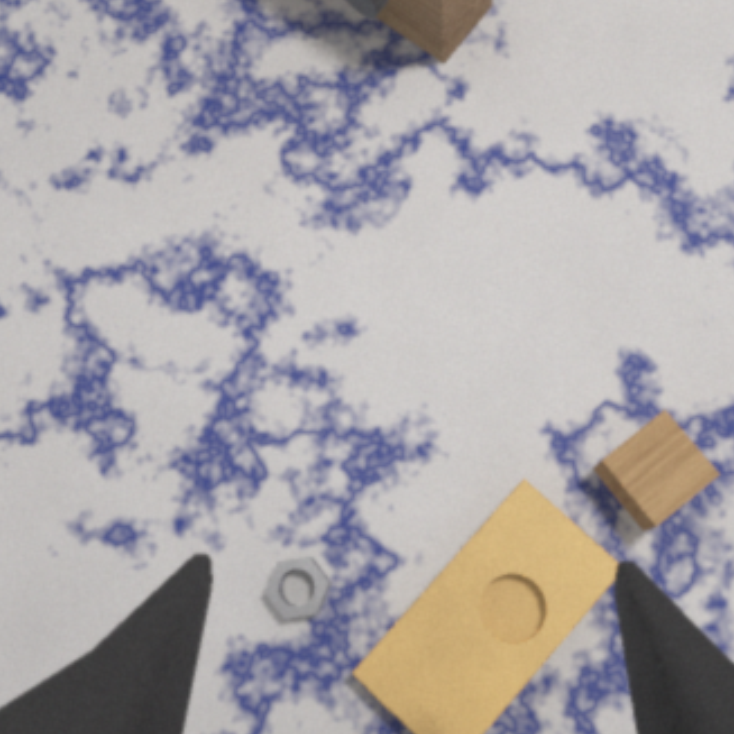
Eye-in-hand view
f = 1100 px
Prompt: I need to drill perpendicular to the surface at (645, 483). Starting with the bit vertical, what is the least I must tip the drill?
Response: Around 0°

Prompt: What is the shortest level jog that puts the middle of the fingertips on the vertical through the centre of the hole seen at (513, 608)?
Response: Around 0.9 inches

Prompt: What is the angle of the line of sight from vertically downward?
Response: Around 13°

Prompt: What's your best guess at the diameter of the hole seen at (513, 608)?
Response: Around 0.7 inches

